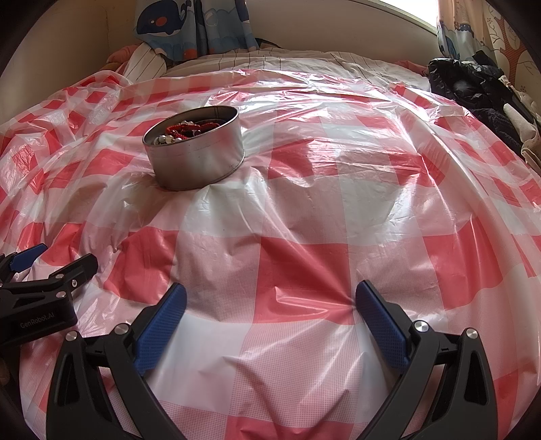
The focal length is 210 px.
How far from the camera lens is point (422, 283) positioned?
99 millimetres

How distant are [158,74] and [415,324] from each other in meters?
0.92

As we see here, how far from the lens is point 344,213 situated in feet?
0.45

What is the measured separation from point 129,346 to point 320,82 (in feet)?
1.86

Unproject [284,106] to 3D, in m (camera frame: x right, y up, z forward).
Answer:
(0.019, 0.182, 0.276)

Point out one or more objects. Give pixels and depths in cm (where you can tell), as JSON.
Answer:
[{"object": "round metal tin", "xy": [198, 158], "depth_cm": 15.8}, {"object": "whale-print curtain", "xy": [189, 27]}]

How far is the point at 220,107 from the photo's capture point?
0.20m

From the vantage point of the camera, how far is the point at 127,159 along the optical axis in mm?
194

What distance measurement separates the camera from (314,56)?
615 mm

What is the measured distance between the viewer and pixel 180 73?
0.56m

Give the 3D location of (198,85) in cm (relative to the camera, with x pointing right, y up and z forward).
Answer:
(-17.6, 34.6, 40.0)

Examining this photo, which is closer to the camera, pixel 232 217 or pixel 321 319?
pixel 321 319

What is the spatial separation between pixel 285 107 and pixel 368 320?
11.49 inches

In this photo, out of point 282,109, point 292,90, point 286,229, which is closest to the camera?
point 286,229

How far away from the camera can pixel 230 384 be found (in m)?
0.07

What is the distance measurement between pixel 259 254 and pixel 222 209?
4.5 cm

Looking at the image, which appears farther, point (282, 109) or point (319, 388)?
point (282, 109)

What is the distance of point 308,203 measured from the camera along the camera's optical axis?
0.14m
